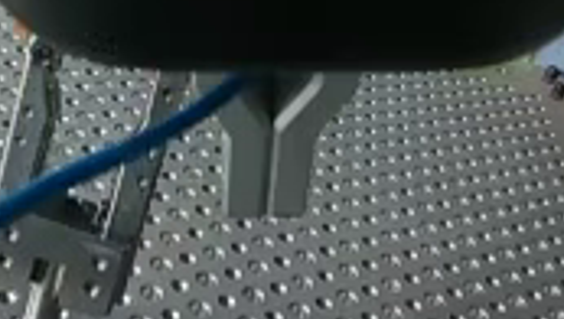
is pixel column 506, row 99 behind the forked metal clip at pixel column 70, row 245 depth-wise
Yes
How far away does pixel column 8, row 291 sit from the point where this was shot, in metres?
Approx. 0.361 m
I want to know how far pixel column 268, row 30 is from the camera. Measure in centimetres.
Approx. 9.1 cm
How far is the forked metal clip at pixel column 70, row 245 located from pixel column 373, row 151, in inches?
Approx. 14.6 in
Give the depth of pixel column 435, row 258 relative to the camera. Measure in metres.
Approx. 0.478 m
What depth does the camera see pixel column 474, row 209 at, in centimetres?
Approx. 53.6 cm
